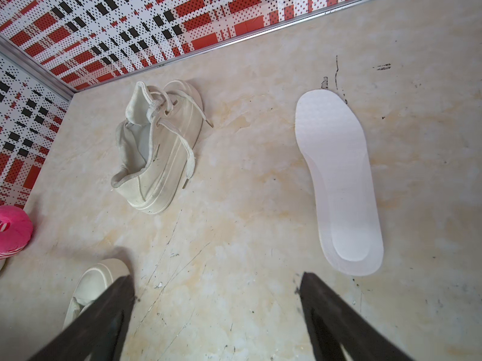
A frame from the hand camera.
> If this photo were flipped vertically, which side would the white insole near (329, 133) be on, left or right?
right
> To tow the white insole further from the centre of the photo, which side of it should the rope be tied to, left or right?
right
